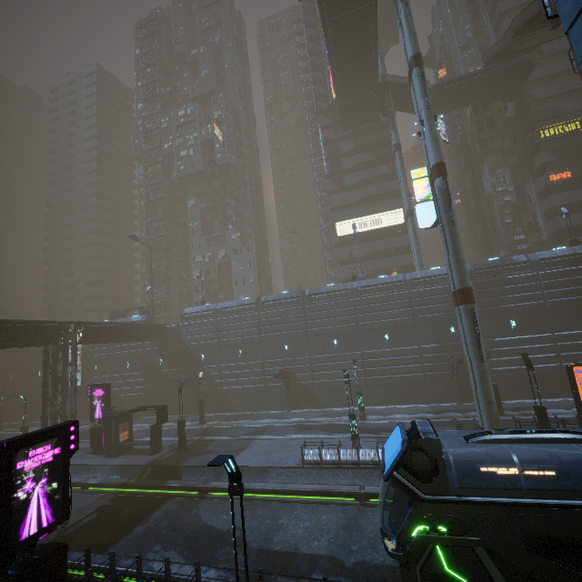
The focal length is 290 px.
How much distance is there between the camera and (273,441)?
24.2 metres

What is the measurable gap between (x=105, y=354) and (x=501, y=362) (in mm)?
50450

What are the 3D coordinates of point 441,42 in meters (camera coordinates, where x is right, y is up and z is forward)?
(25.83, 42.68, 49.94)

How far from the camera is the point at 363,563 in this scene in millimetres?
11852

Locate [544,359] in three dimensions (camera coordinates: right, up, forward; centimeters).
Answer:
(2412, -654, 2772)

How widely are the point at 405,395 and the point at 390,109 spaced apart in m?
35.4

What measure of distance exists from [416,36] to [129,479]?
39.0m

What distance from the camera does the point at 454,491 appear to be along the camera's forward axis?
27.4 feet

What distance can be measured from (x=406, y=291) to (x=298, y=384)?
16268mm

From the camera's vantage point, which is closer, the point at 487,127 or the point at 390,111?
the point at 390,111

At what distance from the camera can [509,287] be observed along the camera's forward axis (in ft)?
96.0

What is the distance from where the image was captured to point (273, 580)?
1059cm

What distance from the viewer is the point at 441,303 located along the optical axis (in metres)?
31.0

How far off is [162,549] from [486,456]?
15.2 meters

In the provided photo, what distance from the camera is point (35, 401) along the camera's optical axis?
1800 inches

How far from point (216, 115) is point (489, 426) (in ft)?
208

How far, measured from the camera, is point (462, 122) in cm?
4459

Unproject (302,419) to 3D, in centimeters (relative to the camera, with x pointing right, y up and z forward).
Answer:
(116, -1313, 2970)

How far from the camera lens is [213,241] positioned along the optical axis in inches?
2282

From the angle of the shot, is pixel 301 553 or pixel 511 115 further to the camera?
pixel 511 115

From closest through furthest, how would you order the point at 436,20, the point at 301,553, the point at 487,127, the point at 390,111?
the point at 301,553, the point at 390,111, the point at 487,127, the point at 436,20

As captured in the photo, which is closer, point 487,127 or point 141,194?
point 487,127

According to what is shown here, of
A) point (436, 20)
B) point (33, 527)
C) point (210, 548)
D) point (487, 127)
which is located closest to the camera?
point (33, 527)
